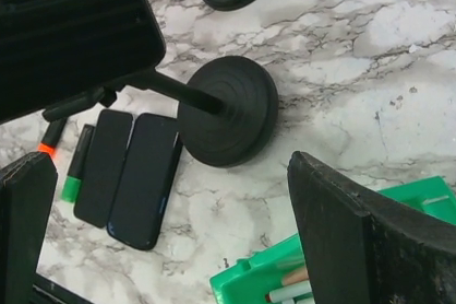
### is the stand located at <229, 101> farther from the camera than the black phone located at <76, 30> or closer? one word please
farther

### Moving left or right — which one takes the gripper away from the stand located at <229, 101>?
left

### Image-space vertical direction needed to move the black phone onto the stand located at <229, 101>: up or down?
down

